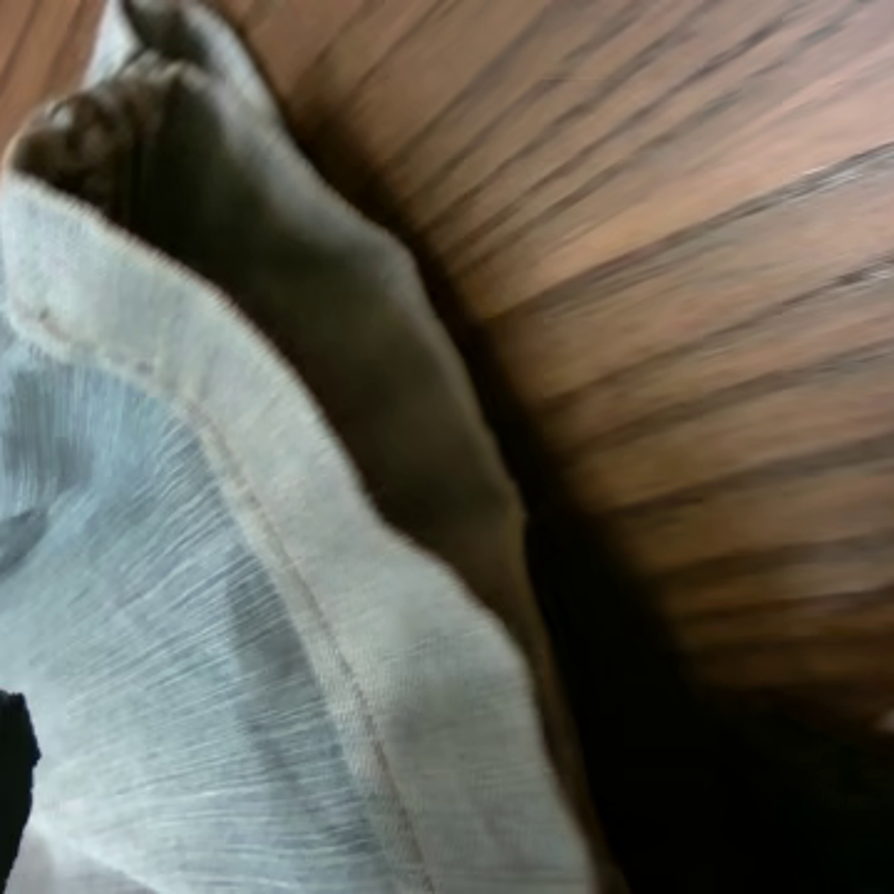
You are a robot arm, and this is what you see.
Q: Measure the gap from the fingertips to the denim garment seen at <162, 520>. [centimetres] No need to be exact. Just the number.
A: 5
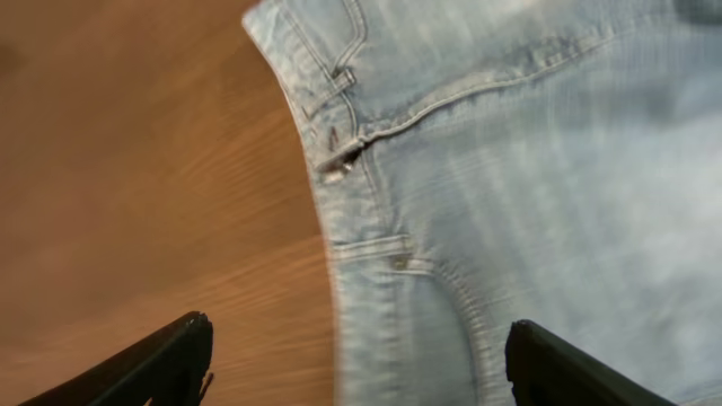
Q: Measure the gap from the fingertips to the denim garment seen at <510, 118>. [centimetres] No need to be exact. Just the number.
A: 22
